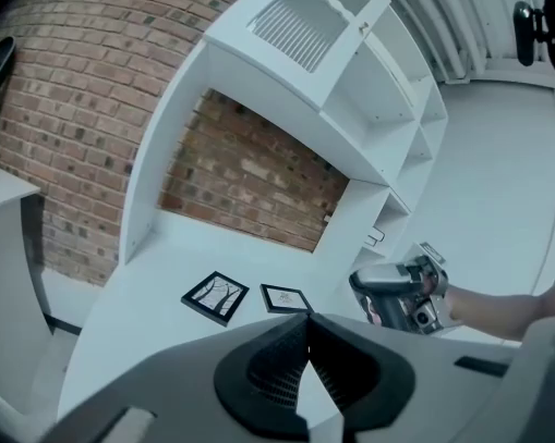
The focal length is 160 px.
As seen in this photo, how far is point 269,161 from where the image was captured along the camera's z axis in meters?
0.684

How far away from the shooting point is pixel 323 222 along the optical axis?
0.891 metres

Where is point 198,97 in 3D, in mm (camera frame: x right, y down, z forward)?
(-261, -396, 453)

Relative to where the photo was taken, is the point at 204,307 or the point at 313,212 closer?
the point at 204,307

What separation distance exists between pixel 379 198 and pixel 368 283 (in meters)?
0.536

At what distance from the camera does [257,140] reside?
0.639 meters

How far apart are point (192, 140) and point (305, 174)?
0.493 meters

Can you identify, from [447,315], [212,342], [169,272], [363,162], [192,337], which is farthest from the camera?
[363,162]

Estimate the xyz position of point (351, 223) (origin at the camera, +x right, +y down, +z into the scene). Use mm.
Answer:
(322, 7, 672)

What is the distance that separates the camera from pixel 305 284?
629mm

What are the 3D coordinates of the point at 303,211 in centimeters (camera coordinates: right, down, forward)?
(13.1, -5.1, 82.4)

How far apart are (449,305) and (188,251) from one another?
669 millimetres

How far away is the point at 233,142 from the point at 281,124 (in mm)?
194

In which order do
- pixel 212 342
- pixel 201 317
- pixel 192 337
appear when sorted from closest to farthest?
1. pixel 212 342
2. pixel 192 337
3. pixel 201 317

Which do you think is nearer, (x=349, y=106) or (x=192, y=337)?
(x=192, y=337)

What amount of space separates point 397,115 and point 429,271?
730 mm

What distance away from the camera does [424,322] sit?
14.8 cm

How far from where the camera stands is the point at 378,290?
6.94 inches

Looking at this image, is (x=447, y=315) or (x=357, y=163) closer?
(x=447, y=315)

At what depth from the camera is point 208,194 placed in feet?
2.114

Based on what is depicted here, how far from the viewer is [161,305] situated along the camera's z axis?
28.8 cm

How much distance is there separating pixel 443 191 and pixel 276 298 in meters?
0.963

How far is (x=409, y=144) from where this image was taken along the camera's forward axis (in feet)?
1.701
